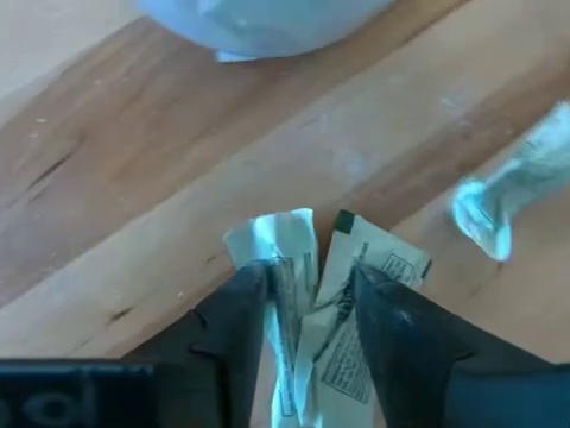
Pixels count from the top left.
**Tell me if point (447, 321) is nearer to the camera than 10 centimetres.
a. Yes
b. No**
a. Yes

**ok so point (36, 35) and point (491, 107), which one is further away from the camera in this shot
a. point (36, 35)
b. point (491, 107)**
b. point (491, 107)

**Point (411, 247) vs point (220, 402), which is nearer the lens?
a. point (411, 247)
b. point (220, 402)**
b. point (220, 402)

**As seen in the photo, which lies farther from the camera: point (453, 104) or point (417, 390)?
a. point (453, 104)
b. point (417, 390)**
a. point (453, 104)

